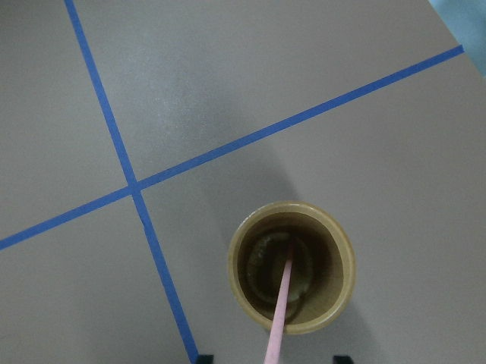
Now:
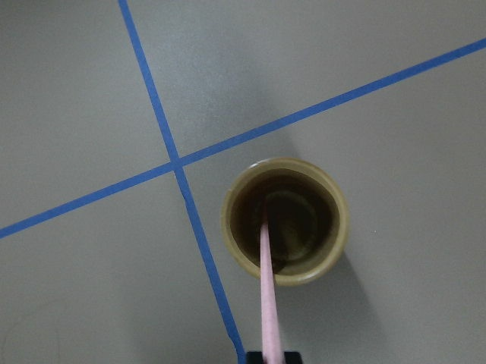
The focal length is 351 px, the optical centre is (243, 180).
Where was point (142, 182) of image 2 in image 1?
[99, 207]
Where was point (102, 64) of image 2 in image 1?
[57, 89]
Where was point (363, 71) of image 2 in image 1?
[315, 92]
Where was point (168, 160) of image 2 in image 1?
[126, 184]
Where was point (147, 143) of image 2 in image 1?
[104, 168]
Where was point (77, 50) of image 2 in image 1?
[30, 74]
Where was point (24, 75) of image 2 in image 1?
out of view
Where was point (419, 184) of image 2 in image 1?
[372, 200]
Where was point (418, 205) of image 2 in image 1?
[372, 220]
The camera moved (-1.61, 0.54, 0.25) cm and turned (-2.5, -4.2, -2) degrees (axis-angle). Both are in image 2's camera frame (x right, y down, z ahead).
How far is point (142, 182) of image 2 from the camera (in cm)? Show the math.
Match in image 1: (99, 207)
Lens distortion: small
Without the rotation = (99, 207) rotated by (2.5, 4.2, 2) degrees = (128, 187)
Shift in x = 128 − 142 = -14 px
Pixels from centre = 128 − 243 = -115 px
Depth = (focal length × move right − pixels from centre × move ahead) ÷ shift = (351 × (-1.61) − (-115) × 0.25) ÷ (-14) = (-565.11 − (-28.75)) ÷ (-14) = -536.36 ÷ (-14) = 38.3 cm
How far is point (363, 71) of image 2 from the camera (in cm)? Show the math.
Match in image 1: (315, 92)
Lens distortion: small
Without the rotation = (315, 92) rotated by (2.5, 4.2, 2) degrees = (347, 77)
Shift in x = 347 − 363 = -16 px
Pixels from centre = 347 − 243 = 104 px
Depth = (focal length × move right − pixels from centre × move ahead) ÷ shift = (351 × (-1.61) − 104 × 0.25) ÷ (-16) = (-565.11 − 26) ÷ (-16) = -591.11 ÷ (-16) = 36.9 cm
